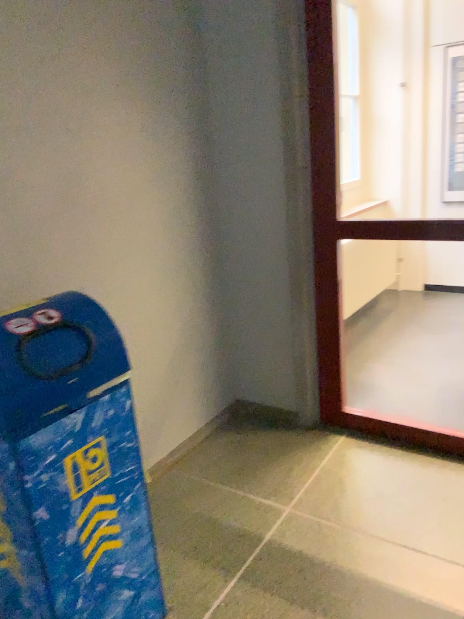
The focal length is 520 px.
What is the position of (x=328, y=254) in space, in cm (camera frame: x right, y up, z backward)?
(46, 23, -242)

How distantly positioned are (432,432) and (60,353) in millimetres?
1894

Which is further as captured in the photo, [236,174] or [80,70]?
[236,174]

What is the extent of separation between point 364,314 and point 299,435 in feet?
6.57

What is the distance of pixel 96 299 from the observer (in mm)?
2084

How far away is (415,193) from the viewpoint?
4.74 meters

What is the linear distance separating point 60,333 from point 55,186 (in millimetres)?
760

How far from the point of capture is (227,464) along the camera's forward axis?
8.21 ft

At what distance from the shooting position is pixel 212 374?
284 centimetres

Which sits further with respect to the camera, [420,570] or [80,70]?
[80,70]

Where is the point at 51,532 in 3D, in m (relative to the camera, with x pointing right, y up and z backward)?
(-0.45, -0.58, -1.29)

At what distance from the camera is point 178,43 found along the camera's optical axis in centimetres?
239

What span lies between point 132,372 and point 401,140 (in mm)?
3545

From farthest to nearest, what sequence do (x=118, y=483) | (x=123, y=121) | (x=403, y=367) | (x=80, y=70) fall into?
(x=403, y=367) > (x=123, y=121) > (x=80, y=70) > (x=118, y=483)

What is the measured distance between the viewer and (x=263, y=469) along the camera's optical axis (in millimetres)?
2439

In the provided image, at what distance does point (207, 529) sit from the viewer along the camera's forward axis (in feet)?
6.81

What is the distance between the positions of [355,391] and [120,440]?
1.89m

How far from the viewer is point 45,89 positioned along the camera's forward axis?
5.87 feet

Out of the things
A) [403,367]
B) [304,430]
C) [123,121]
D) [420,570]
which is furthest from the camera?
[403,367]

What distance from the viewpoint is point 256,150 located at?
8.09ft

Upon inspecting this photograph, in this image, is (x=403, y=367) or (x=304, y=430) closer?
(x=304, y=430)

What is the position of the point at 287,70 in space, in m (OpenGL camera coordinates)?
(0.25, 1.03, -2.29)

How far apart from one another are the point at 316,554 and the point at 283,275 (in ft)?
4.19
